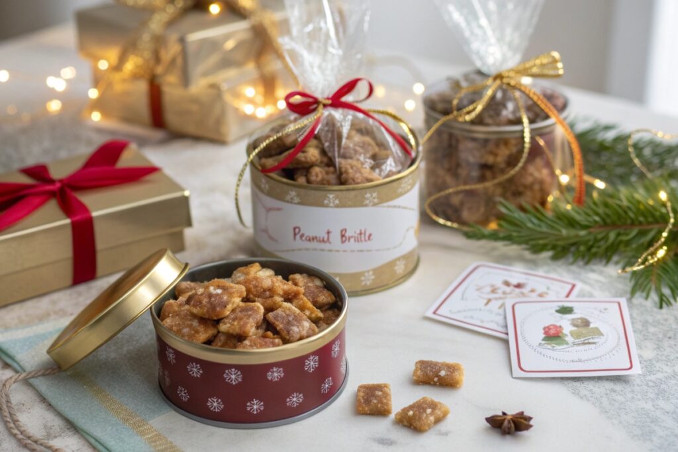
Prompt: Of the gold metallic ribbon at x=512, y=87 and the wrapped gift box at x=198, y=103, which sits deeper in the scene?
Response: wrapped gift box

Prompt: Actual length of the round gift tin at x=208, y=365, please. Measure in centimeters. Number only.
Response: 15.0

Prompt: Give me the longest visible dimension of the illustrated gift card at x=492, y=296. Measure in centimeters. Number only.
Response: 9.6

Prompt: What does the pile of peanut brittle at x=251, y=309 measure lengthwise in centimeters? Number only.
Response: 9.8

Prompt: Which is the closer of the two, the round gift tin at x=208, y=365 or the illustrated gift card at x=492, y=296?
Response: round gift tin

Prompt: From this vantage point, how far off is the pile of peanut brittle at x=251, y=309 in centimeters? Number only.
Response: 69.0

Prompt: What width must the gripper clear to close on the round gift tin at x=208, y=365 in centimeters? Number only.
Response: 9.1

